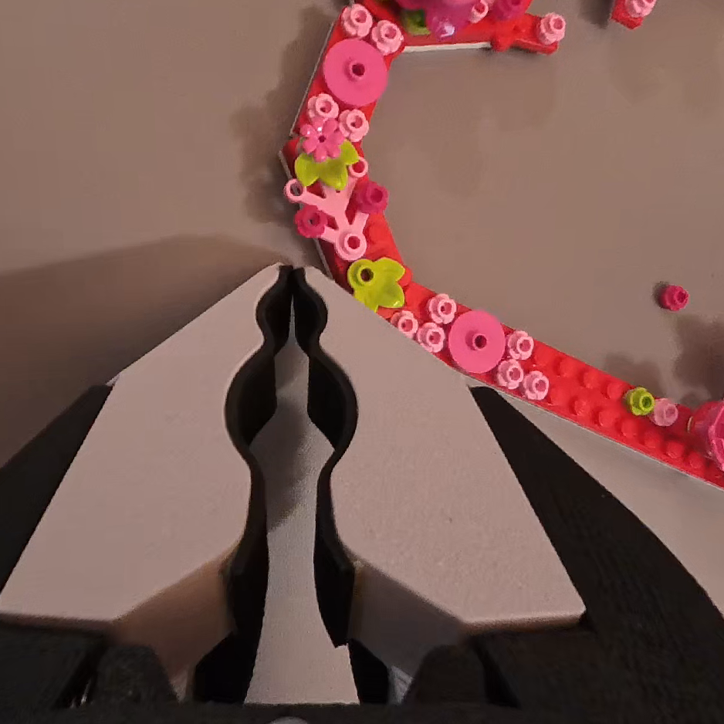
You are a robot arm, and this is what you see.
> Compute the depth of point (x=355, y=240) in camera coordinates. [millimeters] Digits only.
147
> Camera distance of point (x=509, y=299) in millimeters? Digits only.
177
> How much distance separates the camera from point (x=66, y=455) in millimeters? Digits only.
81
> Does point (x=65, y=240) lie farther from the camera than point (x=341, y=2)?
No
